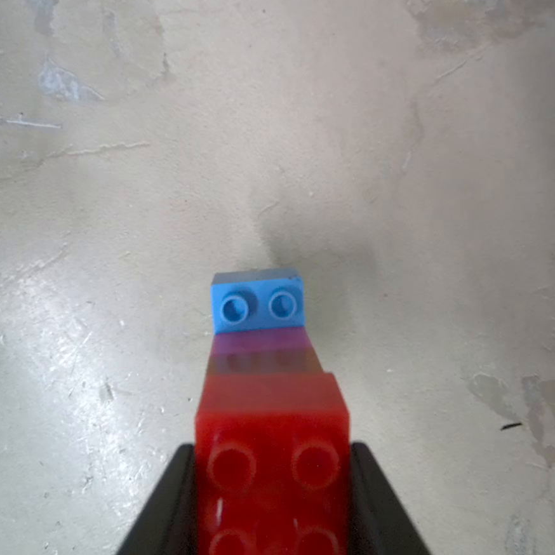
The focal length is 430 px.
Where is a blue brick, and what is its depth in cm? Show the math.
Pixel: (253, 300)
Edge pixels: (212, 303), (303, 296)
Size in the image = √((303 − 212)² + (303 − 296)²) = 91 px
Actual size ≈ 3.0 cm
Depth = focal length × actual size / size in the image = 430 × 3.0 / 91 = 14.2 cm
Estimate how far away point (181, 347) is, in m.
0.205
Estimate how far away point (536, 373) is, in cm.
22.0
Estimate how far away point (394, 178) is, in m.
0.207
